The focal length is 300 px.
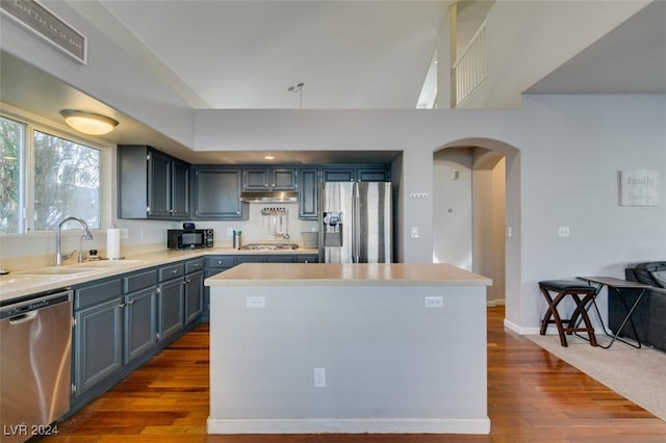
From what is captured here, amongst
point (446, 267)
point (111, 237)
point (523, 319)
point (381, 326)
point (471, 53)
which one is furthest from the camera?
point (471, 53)

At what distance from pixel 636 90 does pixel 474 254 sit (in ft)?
8.37

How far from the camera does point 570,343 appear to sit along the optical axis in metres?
3.06

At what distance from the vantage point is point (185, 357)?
2.79 metres

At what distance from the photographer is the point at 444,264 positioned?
231 centimetres

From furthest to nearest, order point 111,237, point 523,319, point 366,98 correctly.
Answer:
point 366,98 → point 523,319 → point 111,237

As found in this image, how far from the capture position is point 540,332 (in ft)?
10.8

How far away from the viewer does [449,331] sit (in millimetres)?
1771

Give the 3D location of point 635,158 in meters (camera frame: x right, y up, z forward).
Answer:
(3.31, 0.69, 3.27)

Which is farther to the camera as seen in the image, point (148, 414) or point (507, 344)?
point (507, 344)

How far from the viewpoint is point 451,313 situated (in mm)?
1773

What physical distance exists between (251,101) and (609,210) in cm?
499

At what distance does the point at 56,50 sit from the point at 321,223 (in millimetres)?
2552

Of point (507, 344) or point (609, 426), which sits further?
point (507, 344)

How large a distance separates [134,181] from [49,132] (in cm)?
82

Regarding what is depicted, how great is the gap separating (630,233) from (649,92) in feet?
5.01

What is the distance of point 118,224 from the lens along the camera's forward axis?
126 inches

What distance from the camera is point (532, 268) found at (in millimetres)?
3316

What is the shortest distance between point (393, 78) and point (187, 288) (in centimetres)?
502

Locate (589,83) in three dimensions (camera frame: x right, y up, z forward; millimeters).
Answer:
(2596, 1395, 3023)

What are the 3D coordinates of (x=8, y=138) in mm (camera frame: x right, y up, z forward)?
(-2333, 595, 2150)

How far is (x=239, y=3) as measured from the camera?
2979 millimetres

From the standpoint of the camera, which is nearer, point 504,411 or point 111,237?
point 504,411
